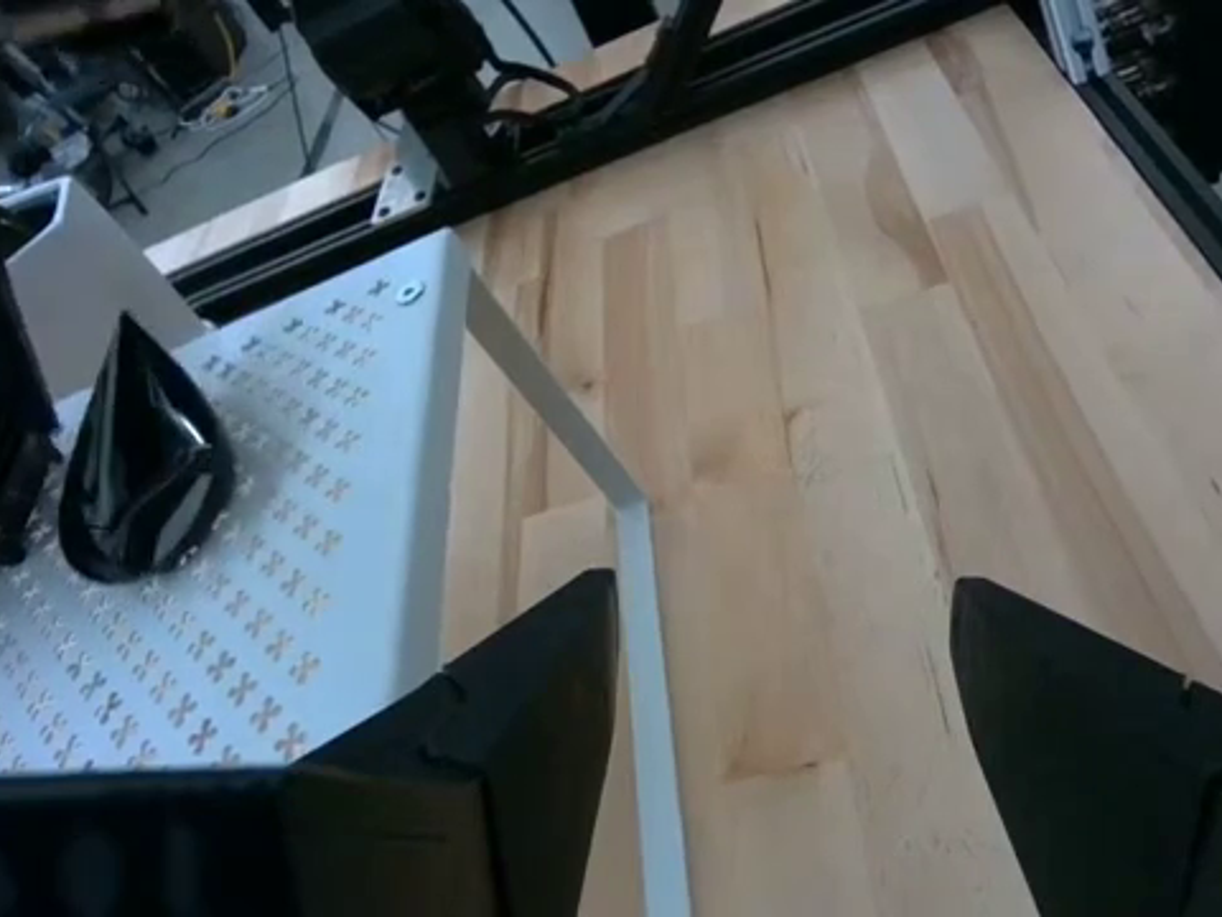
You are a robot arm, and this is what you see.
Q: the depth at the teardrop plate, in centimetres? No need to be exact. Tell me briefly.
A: Around 21 centimeters.
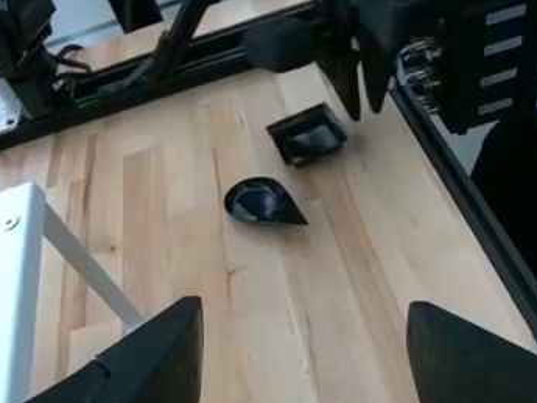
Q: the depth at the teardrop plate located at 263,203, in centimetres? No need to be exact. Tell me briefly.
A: Around 42 centimeters.
